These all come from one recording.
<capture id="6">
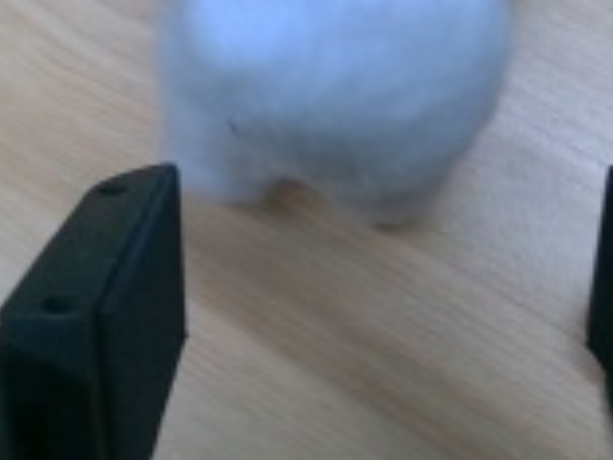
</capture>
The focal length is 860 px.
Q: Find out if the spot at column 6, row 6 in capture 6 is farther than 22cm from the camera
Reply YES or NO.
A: NO
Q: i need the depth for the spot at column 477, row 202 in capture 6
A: 15.0cm from the camera.
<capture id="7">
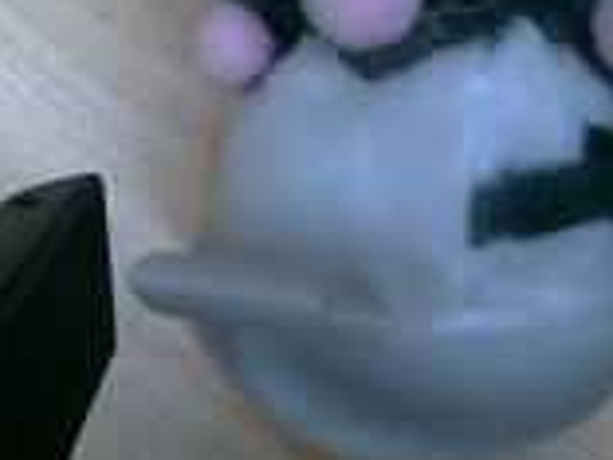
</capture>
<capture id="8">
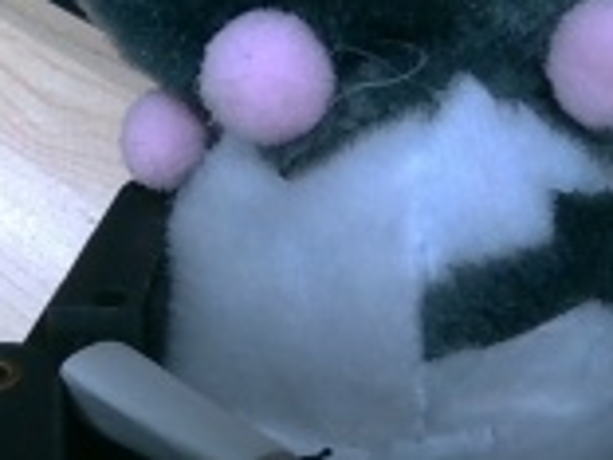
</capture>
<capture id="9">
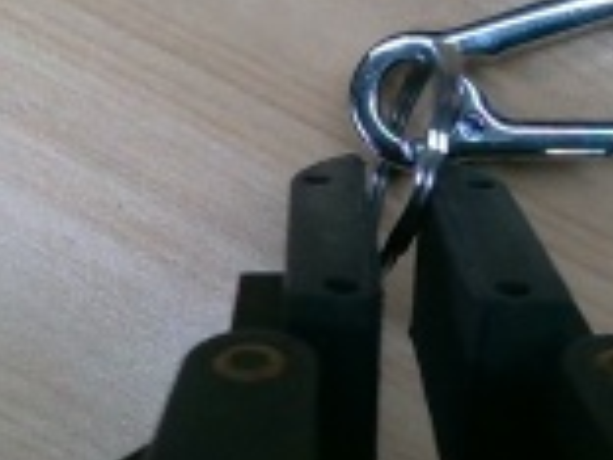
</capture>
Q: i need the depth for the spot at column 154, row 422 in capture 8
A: 7.0cm, roughly.
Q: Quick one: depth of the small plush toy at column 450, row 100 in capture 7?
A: I'd estimate 8.6cm.
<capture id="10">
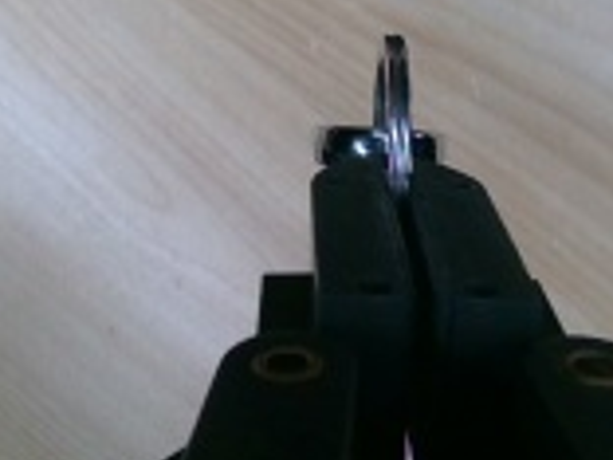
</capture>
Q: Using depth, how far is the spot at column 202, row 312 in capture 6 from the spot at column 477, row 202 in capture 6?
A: I get 5.1cm.
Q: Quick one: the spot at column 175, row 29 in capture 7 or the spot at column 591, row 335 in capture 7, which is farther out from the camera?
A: That's the spot at column 175, row 29 in capture 7.
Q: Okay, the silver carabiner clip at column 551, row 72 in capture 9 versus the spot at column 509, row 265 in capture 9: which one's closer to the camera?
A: The spot at column 509, row 265 in capture 9, it seems.
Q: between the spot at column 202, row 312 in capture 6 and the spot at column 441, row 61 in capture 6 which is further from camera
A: The spot at column 202, row 312 in capture 6 is the more distant one.
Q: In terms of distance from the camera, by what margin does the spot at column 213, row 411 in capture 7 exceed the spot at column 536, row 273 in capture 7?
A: The spot at column 213, row 411 in capture 7 is farther by 4.8cm.
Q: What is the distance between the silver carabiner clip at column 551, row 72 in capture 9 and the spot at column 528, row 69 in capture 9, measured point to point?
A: Around 0.3cm.
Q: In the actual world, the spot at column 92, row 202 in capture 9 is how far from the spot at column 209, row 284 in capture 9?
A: Estimated: 2.1cm.
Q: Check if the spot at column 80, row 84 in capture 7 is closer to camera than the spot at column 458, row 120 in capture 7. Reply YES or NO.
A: NO
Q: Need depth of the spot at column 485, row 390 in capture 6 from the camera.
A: Around 14.1cm.
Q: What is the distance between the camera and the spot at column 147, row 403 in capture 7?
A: Looks like 13.6cm.
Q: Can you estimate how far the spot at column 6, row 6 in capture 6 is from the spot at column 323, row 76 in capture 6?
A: It comes to 8.9cm.
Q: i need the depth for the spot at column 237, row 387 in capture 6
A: About 14.4cm.
